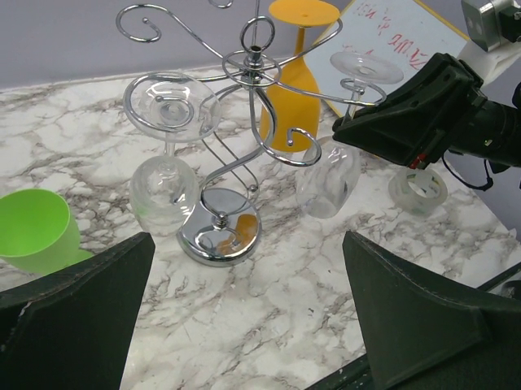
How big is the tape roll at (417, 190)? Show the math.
Actual size ≈ 10.2 cm
Opposite edges: (399, 171), (434, 207)
Size in pixels = √((434 − 399)² + (207 − 171)²) = 50 px
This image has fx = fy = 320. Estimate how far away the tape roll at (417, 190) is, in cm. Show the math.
Depth = focal length × actual size / size in pixels = 320 × 10.2 / 50 = 65.3 cm
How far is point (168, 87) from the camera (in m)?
0.240
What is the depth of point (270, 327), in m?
0.486
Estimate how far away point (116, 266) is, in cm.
11.2
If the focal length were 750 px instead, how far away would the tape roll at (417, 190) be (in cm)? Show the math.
Depth = focal length × actual size / size in pixels = 750 × 10.2 / 50 = 153.0 cm
